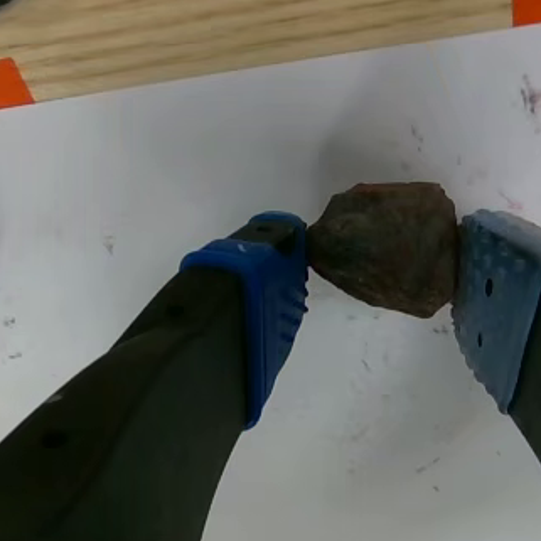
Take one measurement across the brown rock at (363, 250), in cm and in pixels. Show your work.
True size: about 3.0 cm
Opposite edges: (307, 250), (457, 250)
Size in the image = 457 - 307 = 150 px
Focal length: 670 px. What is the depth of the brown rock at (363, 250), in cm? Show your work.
Distance from the camera = focal length * true size / size in the image = 670 * 3.0 / 150 = 13.4 cm
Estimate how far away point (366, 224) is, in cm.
12.7
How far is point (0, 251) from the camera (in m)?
0.133
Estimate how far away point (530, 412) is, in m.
0.117
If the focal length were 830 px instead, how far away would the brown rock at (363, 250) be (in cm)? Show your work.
Distance from the camera = focal length * true size / size in the image = 830 * 3.0 / 150 = 16.6 cm
